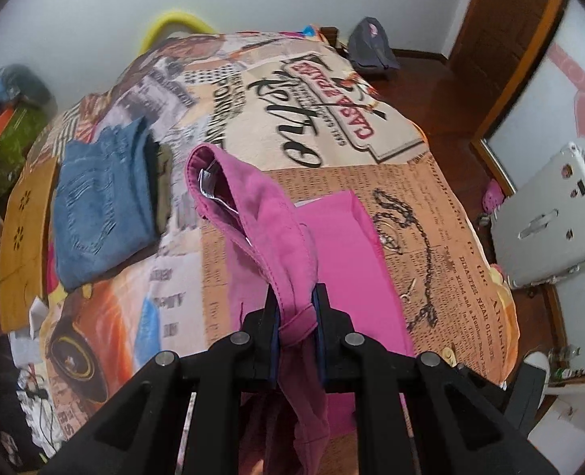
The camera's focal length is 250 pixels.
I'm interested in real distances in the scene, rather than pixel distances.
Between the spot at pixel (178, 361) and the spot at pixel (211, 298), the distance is 20.6cm.
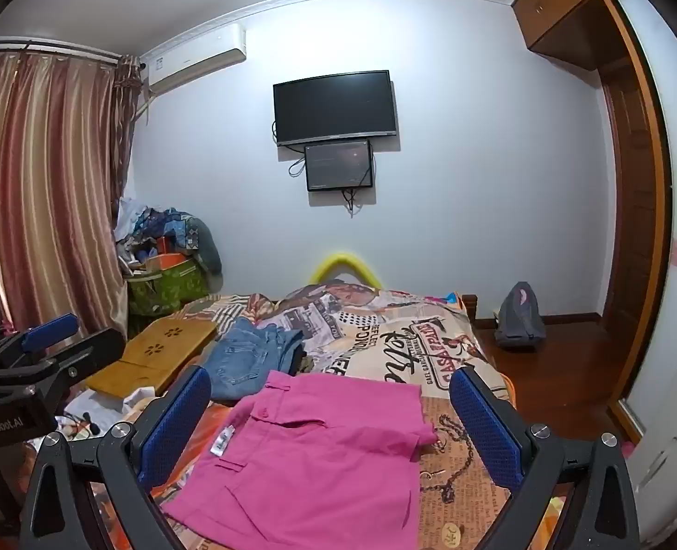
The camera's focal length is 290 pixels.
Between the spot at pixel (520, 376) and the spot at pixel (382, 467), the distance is 135.7cm.
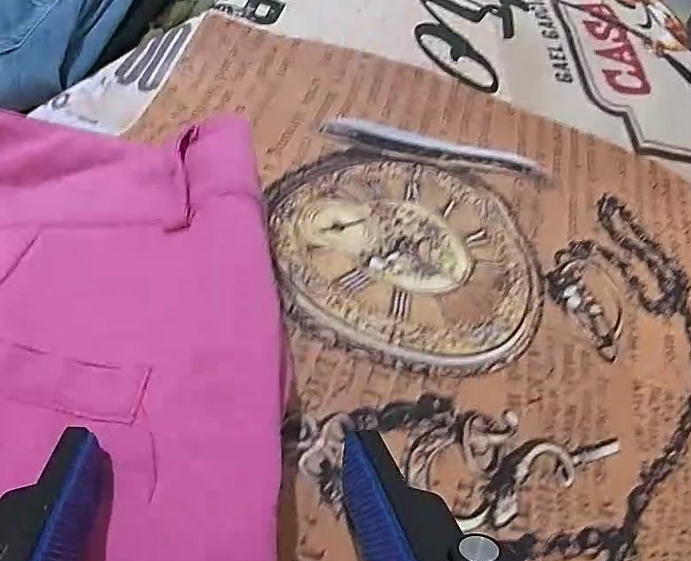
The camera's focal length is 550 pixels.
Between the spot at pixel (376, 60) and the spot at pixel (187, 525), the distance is 28.3cm.
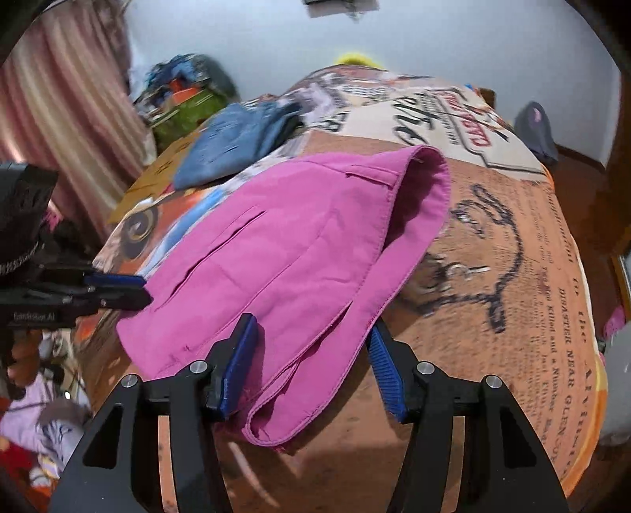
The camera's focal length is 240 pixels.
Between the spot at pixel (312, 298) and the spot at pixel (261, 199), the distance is 10.0cm.
